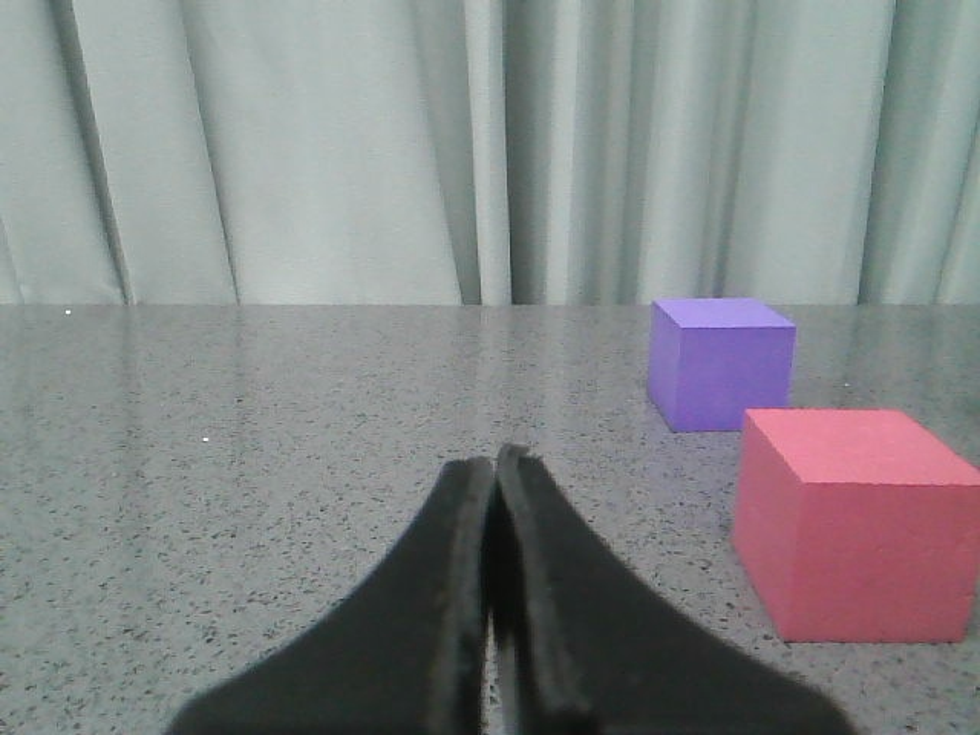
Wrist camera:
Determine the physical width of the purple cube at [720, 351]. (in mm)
about 80 mm
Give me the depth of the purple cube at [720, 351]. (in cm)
about 39.7 cm
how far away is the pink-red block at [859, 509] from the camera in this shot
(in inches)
about 9.3 in
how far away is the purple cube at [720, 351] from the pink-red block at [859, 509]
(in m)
about 0.166 m
